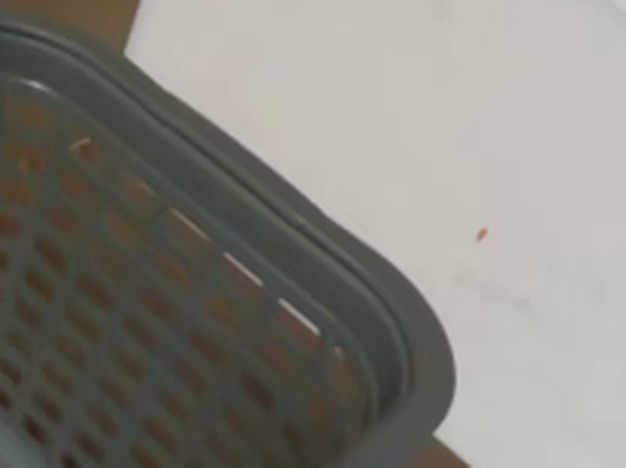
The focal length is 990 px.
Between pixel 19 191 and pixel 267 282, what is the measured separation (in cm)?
16.1

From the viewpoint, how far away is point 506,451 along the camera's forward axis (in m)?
0.745

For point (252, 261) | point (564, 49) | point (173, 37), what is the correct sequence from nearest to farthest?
point (252, 261) < point (564, 49) < point (173, 37)

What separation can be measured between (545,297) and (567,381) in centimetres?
6.5

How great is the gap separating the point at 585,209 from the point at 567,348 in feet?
0.341

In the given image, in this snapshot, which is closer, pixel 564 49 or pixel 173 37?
pixel 564 49

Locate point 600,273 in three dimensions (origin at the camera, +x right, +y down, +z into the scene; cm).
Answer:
(18.6, 2.7, 65.4)

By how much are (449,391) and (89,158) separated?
0.682 feet

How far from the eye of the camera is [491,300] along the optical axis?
70.6 cm

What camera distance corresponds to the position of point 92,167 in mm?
465

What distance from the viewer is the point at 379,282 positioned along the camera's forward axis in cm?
39.6

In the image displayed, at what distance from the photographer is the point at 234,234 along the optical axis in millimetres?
425

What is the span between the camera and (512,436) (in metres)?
0.737

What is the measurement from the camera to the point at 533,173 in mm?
655

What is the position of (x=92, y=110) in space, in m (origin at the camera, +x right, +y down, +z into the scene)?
(-0.103, -0.057, 0.454)

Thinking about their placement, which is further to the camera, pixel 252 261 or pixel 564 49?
pixel 564 49

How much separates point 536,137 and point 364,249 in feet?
0.896

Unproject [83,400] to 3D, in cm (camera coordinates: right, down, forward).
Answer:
(-12.8, 9.2, 53.0)

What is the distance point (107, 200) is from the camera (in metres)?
0.466

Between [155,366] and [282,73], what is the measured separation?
31.4 cm

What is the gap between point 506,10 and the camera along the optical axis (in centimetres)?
62.7

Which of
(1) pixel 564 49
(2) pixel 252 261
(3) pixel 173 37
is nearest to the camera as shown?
(2) pixel 252 261
